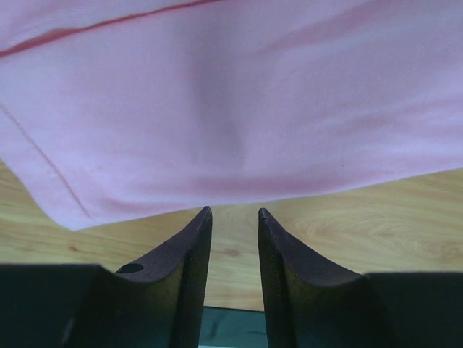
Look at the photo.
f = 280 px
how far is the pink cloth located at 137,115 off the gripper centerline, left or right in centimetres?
Left by 5.0 centimetres
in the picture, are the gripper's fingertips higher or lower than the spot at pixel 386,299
Higher
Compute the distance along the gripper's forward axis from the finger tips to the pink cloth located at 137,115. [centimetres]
~3.7 centimetres
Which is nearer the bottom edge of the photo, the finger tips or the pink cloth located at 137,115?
The finger tips
